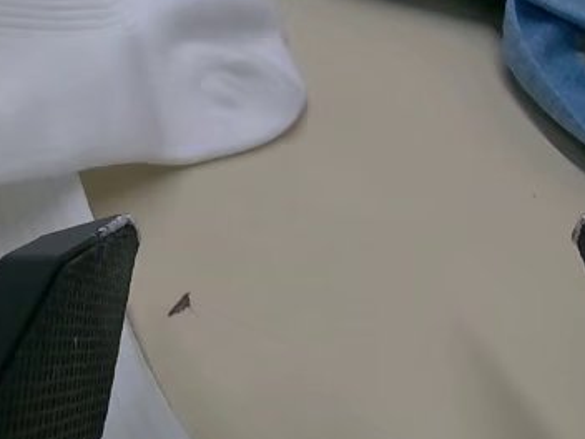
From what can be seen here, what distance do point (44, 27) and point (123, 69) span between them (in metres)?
0.029

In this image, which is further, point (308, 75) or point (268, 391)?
point (308, 75)

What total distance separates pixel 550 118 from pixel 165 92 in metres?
0.129

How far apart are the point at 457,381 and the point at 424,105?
3.63 inches

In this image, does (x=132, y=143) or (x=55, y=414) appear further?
(x=132, y=143)

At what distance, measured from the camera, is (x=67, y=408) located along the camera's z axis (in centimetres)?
7.7

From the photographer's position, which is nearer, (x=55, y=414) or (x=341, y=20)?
(x=55, y=414)

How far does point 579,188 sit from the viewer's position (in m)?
0.203

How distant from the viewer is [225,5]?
214 mm

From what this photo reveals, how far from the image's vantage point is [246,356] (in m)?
0.151

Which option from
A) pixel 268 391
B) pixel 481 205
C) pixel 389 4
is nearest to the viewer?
pixel 268 391

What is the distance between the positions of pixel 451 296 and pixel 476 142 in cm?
5.9

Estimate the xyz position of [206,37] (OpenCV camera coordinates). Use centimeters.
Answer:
(-2.8, -5.9, 20.9)

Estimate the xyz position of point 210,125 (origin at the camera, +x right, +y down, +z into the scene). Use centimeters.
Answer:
(-2.4, -2.7, 18.7)

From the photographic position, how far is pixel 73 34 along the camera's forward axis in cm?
19.7

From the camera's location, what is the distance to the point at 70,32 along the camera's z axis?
0.197 meters

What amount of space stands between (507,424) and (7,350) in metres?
0.123

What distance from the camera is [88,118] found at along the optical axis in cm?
17.8

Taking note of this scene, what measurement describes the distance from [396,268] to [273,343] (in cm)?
4.0

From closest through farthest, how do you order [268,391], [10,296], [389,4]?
[10,296] → [268,391] → [389,4]

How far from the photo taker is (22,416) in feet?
0.216

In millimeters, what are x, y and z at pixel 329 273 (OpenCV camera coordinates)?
(9, 14, 168)

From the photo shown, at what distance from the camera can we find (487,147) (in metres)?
0.205
